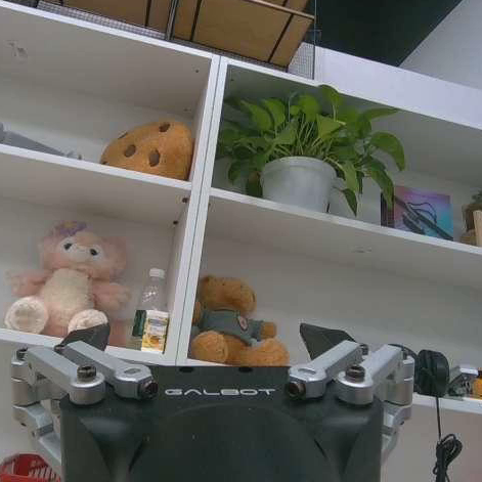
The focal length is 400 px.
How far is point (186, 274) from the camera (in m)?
0.76
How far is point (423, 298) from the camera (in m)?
1.10
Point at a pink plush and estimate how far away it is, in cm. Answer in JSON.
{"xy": [67, 298], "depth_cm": 79.6}
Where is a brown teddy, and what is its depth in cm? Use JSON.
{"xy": [217, 323], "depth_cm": 85.9}
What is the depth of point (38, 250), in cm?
95.1
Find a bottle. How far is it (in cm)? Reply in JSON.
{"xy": [154, 298], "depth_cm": 83.1}
